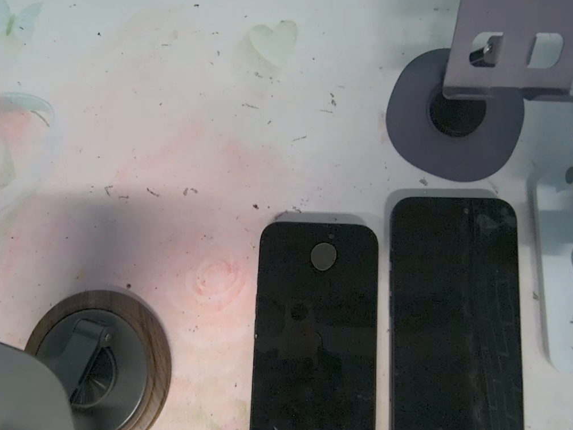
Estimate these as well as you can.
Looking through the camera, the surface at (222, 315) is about 236 mm away.
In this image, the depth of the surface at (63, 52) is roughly 282 mm.
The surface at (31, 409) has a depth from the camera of 152 mm.
